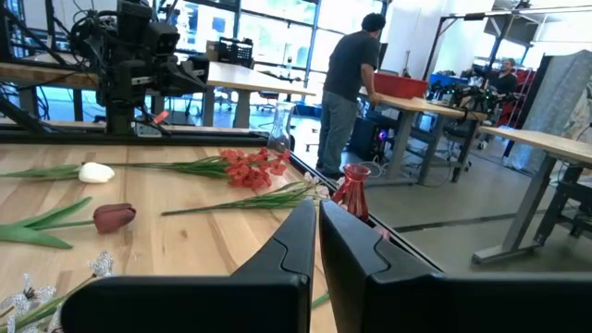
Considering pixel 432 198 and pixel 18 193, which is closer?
pixel 18 193

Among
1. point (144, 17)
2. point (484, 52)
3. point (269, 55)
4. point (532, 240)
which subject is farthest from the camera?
point (269, 55)

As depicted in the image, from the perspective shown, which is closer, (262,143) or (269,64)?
(262,143)

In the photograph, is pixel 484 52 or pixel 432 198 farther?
pixel 484 52

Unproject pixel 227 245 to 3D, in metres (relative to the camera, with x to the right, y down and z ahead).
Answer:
(-0.088, 0.106, 0.391)

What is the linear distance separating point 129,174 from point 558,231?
340.3 centimetres

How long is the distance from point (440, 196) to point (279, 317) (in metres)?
3.34

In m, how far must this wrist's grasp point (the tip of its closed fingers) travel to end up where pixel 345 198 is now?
0.35

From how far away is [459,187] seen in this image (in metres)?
3.34

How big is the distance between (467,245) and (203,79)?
2250mm

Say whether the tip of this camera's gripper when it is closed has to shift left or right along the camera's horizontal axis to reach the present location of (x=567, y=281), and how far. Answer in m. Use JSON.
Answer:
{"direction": "right", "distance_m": 0.022}

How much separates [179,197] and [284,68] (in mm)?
5022

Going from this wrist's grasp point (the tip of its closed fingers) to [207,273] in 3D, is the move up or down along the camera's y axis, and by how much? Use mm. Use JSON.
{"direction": "down", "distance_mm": 105}

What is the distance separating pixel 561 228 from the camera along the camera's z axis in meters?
2.72

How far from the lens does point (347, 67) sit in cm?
246.1

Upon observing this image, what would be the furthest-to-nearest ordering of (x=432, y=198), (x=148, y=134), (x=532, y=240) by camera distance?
(x=432, y=198)
(x=532, y=240)
(x=148, y=134)

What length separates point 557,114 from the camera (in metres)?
4.04

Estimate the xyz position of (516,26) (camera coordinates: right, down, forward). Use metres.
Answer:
(3.313, -2.048, 4.432)

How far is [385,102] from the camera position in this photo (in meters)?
2.58

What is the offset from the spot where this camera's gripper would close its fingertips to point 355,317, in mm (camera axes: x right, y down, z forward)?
(3, 16, -41)

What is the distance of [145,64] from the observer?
0.50 meters

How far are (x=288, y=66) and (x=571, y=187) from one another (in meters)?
4.18

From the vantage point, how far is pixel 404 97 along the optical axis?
3029 mm

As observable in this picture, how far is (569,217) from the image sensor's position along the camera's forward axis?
7.482ft

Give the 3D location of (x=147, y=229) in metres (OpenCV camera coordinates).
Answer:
(-0.193, 0.087, 0.393)

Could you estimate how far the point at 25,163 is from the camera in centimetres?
50.9

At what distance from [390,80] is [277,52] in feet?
8.73
